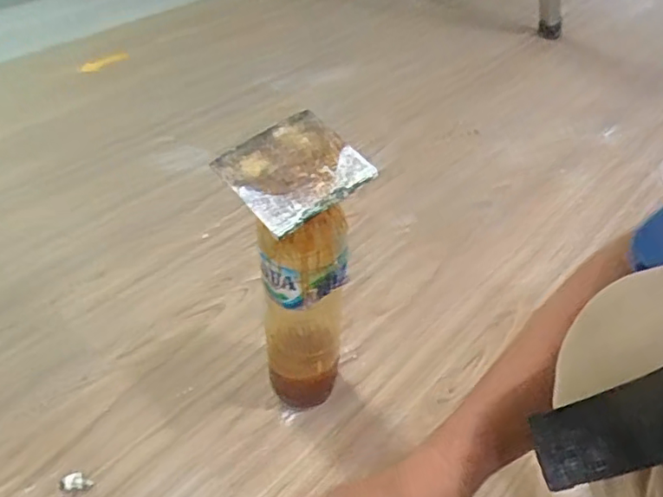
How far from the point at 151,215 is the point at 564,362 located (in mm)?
744

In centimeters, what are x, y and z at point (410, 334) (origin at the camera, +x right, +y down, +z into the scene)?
(10.3, 11.3, 77.1)

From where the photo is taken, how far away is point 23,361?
2.341 feet

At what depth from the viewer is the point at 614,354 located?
0.28m

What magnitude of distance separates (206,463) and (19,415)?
0.22 metres

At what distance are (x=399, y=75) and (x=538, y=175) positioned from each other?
1.348 feet

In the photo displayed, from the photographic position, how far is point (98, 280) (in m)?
0.82

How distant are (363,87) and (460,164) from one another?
0.30 m

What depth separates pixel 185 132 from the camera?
1.16 metres

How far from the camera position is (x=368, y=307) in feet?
2.62

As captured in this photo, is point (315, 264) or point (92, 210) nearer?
point (315, 264)

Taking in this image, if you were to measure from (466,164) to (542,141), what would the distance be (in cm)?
19.8

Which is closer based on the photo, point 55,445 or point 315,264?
point 315,264

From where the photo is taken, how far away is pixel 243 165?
0.49 meters

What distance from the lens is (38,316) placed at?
76.2 cm

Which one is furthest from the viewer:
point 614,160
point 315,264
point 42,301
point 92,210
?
point 614,160

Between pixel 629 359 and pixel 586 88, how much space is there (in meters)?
1.21

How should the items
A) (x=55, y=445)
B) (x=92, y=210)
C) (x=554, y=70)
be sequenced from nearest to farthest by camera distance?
(x=55, y=445), (x=92, y=210), (x=554, y=70)

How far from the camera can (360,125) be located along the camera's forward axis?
3.614ft

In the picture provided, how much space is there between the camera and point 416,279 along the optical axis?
2.768 ft

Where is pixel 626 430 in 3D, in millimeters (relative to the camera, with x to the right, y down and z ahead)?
(132, 82, 263)

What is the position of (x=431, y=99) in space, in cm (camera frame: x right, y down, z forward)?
(20.0, -30.1, 118.3)

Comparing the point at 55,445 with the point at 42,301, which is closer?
the point at 55,445
